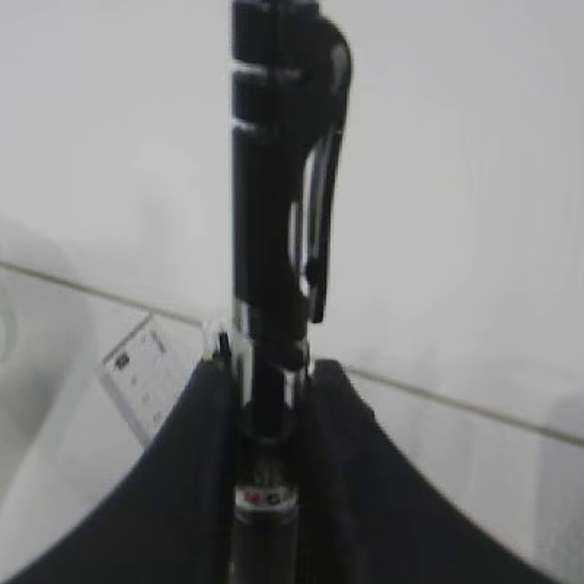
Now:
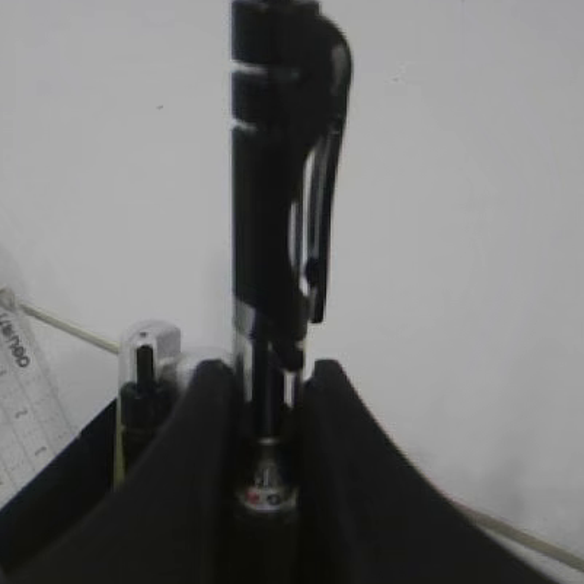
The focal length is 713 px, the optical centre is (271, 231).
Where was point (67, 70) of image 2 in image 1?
[52, 73]
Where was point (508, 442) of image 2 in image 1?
[426, 333]
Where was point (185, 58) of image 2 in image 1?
[147, 49]
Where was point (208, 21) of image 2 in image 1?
[159, 8]
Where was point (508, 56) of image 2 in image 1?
[410, 14]
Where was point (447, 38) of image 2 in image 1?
[359, 2]
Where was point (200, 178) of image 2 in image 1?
[183, 161]
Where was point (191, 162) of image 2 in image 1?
[173, 148]
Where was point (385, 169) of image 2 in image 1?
hidden
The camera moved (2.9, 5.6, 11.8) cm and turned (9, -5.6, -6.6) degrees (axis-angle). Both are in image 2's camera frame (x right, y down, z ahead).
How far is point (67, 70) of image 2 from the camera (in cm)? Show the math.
Same point in image 1: (52, 73)
Lens distortion: small
Corrected for the turn = (52, 73) rotated by (-9, 5.6, 6.6) degrees = (143, 171)
Disparity in y = 171 - 70 = 101 px
Pixels from centre = 171 - 231 = -60 px
Depth = (focal length * move down - pixels from centre * move ahead) / disparity = (713 * 5.6 - (-60) * 11.8) / 101 = (3992.8 - (-708)) / 101 = 4700.8 / 101 = 46.5 cm
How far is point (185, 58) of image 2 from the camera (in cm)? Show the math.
Same point in image 1: (147, 49)
Lens distortion: small
Corrected for the turn = (147, 49) rotated by (-9, 5.6, 6.6) degrees = (235, 157)
Disparity in y = 157 - 58 = 99 px
Pixels from centre = 157 - 231 = -74 px
Depth = (focal length * move down - pixels from centre * move ahead) / disparity = (713 * 5.6 - (-74) * 11.8) / 99 = (3992.8 - (-873.2)) / 99 = 4866 / 99 = 49.2 cm
